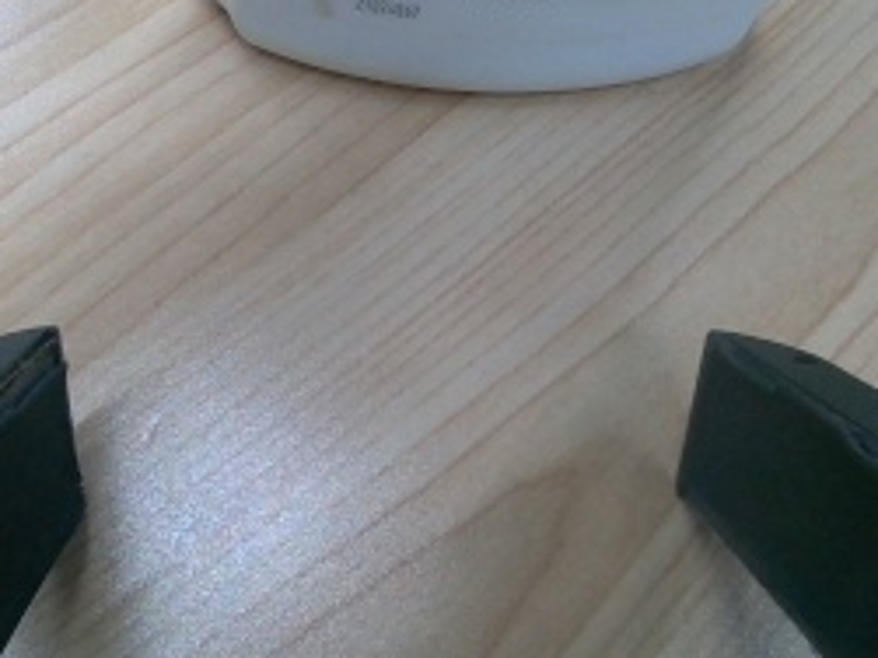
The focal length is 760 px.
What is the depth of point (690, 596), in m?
0.098
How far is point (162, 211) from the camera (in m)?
0.121
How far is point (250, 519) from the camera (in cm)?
10.1
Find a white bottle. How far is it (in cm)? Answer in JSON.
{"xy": [463, 26], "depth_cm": 11.8}
